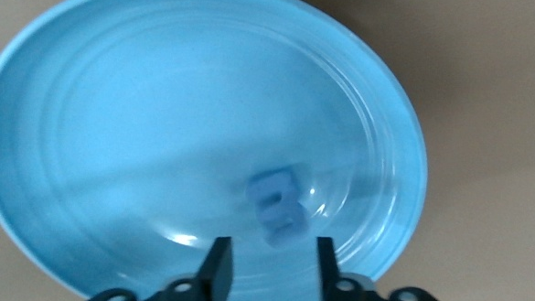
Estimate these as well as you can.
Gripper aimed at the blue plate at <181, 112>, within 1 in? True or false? False.
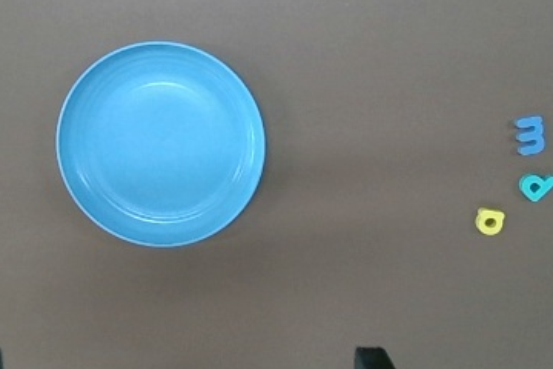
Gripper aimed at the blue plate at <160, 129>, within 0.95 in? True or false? False.
